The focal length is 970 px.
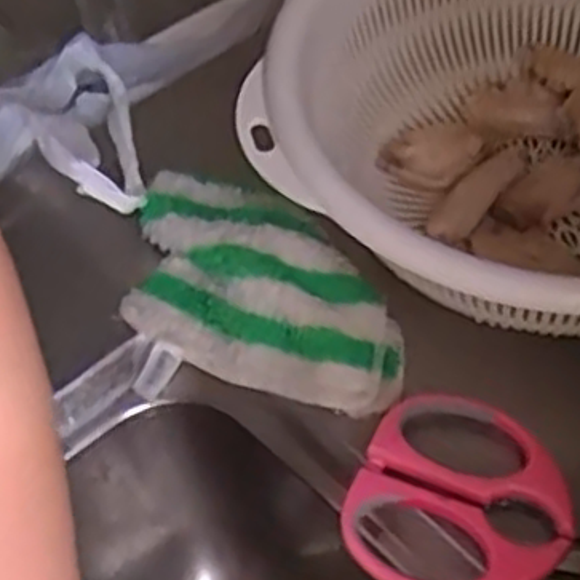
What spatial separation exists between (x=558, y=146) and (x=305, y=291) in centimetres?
17.5

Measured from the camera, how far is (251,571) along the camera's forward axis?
23.46 inches

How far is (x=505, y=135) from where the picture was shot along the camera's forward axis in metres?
0.54

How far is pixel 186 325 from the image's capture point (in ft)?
1.59

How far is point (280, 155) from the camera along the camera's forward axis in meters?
0.42

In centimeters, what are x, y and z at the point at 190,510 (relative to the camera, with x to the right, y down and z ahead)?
(-5.4, 12.4, 55.8)

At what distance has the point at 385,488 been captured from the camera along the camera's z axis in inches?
16.32

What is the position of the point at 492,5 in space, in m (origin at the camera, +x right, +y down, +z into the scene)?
(0.117, -0.163, 0.555)

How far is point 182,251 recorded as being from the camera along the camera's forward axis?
49.8 cm

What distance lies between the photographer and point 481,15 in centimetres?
55.8

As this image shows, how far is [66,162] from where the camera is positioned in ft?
1.62

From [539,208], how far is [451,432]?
0.420ft

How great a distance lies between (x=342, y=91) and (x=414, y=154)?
0.05m

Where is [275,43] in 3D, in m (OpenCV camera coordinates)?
(-0.005, -0.112, 0.457)

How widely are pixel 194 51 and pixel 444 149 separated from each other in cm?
24.9

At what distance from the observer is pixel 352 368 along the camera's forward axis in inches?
17.66

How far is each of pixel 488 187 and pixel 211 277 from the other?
149mm

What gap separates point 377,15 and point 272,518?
0.30 metres
